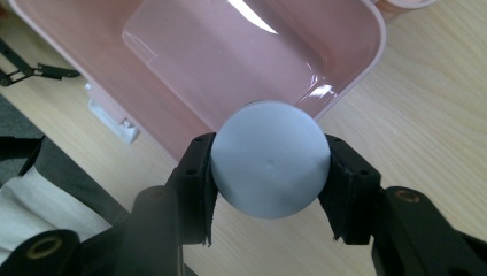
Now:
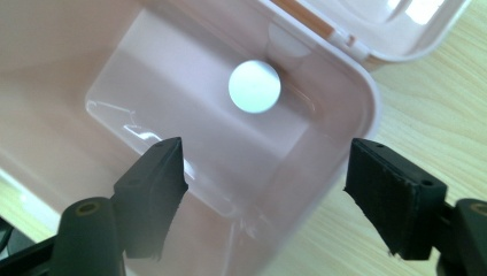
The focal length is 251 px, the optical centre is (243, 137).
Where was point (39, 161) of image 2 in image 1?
[93, 63]
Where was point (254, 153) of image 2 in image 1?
[268, 96]
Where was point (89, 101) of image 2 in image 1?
[125, 31]
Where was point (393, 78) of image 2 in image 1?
[402, 44]
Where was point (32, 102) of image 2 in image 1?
[83, 19]
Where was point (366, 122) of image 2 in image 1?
[372, 51]
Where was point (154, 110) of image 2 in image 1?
[183, 47]
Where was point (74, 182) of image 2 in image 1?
[119, 85]
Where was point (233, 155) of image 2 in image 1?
[249, 96]
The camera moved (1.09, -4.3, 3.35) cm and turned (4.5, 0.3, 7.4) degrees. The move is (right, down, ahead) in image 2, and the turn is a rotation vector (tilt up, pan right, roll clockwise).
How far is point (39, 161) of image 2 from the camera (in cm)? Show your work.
In image 1: (93, 63)
Lens distortion: small
Corrected for the turn = (93, 63) rotated by (-4.5, -0.3, -7.4) degrees = (87, 103)
Disparity in y = 103 - 161 = -58 px
Pixels from centre = 103 - 137 = -34 px
Depth = (focal length · move down - pixels from centre · move ahead) / disparity = (251 · (-4.3) - (-34) · 3.35) / (-58) = (-1079.3 - (-113.9)) / (-58) = -965.4 / (-58) = 16.6 cm
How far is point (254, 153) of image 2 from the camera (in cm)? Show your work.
In image 1: (268, 96)
Lens distortion: small
Corrected for the turn = (268, 96) rotated by (-4.5, -0.3, -7.4) degrees = (262, 113)
Disparity in y = 113 - 153 = -40 px
Pixels from centre = 113 - 137 = -24 px
Depth = (focal length · move down - pixels from centre · move ahead) / disparity = (251 · (-4.3) - (-24) · 3.35) / (-40) = (-1079.3 - (-80.4)) / (-40) = -998.9 / (-40) = 25.0 cm
